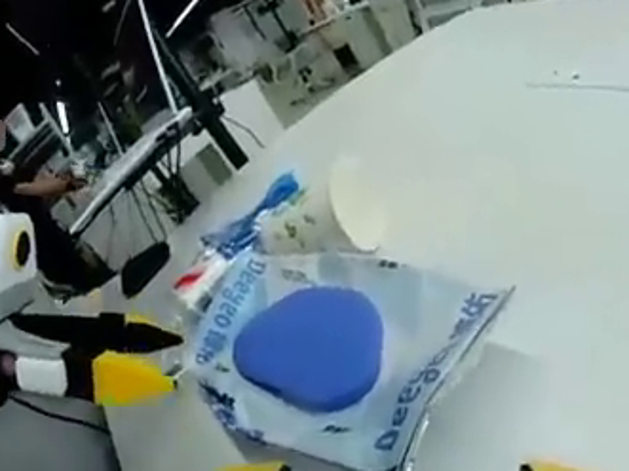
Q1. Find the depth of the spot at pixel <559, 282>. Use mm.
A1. 195

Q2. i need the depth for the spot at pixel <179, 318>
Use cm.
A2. 32.7

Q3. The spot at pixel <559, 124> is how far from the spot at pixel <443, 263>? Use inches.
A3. 7.6

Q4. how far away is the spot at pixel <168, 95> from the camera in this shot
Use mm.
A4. 587

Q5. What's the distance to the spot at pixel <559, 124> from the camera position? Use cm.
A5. 31.3

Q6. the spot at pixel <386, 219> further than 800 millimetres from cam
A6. nope

